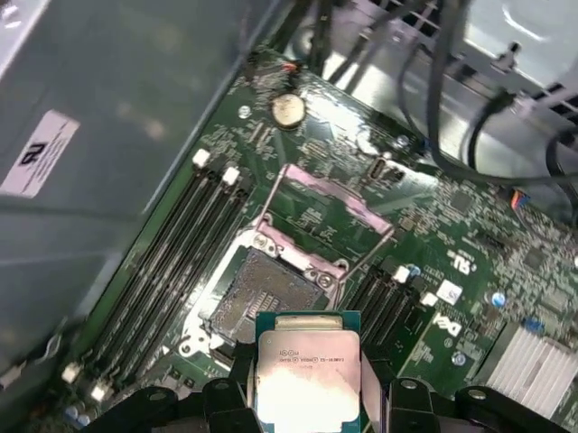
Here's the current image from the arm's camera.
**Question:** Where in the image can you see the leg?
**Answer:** Can't see any leg

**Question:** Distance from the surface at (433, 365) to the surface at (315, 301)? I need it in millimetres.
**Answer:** 85 mm

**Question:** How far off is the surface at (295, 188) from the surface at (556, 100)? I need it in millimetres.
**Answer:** 173 mm

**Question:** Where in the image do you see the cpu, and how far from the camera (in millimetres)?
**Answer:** (310, 372), 148 mm

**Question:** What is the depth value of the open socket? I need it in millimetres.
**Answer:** 222 mm

